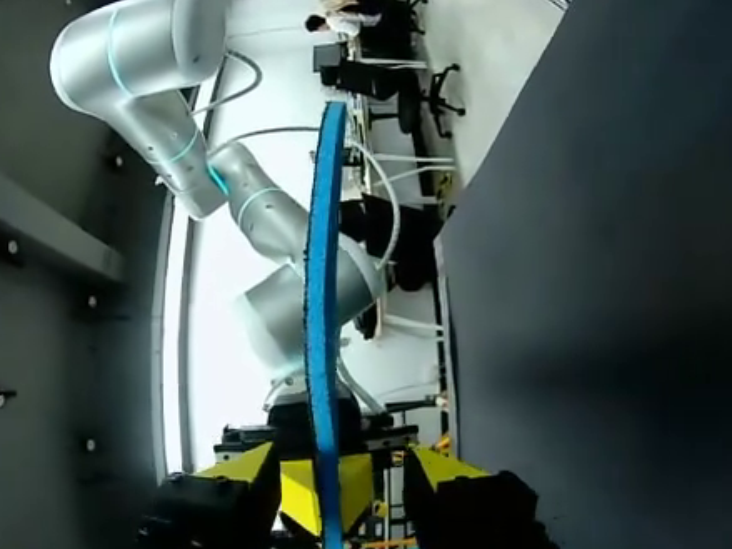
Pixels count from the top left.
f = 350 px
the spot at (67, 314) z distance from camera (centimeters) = 214
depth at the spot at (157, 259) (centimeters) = 288
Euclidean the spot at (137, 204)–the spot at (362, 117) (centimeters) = 238
